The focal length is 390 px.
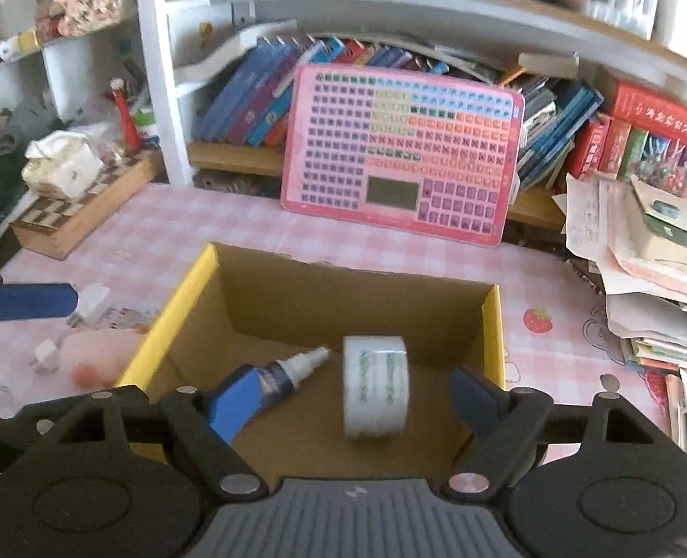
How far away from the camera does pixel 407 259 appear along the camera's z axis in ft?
1.605

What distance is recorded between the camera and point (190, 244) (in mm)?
507

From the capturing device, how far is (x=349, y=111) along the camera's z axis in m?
0.498

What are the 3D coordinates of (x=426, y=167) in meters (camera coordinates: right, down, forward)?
(0.111, -0.150, 0.498)

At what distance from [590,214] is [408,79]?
29.8cm

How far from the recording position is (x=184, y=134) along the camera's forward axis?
61.3 cm

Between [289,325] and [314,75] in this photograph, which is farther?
[314,75]

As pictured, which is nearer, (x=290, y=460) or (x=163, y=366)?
(x=163, y=366)

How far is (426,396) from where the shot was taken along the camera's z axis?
13.39 inches

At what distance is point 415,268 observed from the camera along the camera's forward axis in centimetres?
47.6

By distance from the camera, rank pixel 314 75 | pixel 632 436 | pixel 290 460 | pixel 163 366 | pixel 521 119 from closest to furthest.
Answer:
pixel 632 436 → pixel 163 366 → pixel 290 460 → pixel 521 119 → pixel 314 75

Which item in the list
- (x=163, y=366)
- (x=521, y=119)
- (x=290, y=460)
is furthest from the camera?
(x=521, y=119)

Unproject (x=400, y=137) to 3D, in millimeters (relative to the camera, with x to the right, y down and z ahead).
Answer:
(75, -189, 493)

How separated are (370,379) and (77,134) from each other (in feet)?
2.092

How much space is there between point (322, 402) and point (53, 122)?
2.888 ft

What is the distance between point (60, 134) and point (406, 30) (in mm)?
632

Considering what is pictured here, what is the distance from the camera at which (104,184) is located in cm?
55.1

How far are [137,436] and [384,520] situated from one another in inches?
2.55

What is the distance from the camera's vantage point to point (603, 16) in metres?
0.286

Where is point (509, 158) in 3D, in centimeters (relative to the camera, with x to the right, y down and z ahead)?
(21.9, -16.0, 46.5)

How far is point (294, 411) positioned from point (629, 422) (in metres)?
0.295

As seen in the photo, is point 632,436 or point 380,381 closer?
point 632,436

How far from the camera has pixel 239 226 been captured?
1.764ft
